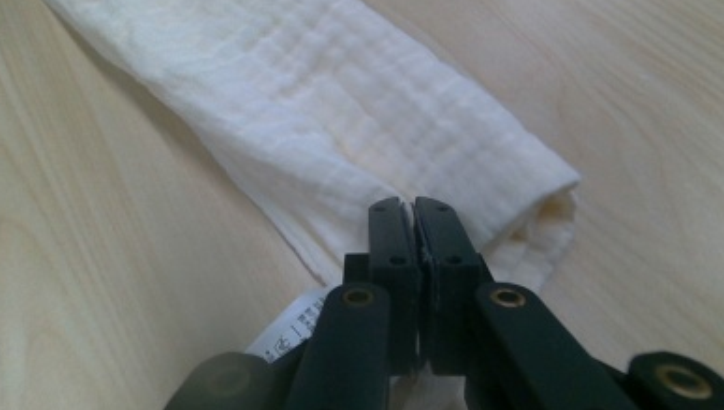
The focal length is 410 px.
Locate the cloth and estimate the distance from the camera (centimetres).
column 350, row 103, 13.4 cm
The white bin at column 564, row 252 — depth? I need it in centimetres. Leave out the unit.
not in frame
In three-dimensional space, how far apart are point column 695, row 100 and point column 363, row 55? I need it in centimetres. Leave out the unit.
11.5
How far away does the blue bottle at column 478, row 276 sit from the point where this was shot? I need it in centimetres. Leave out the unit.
not in this picture
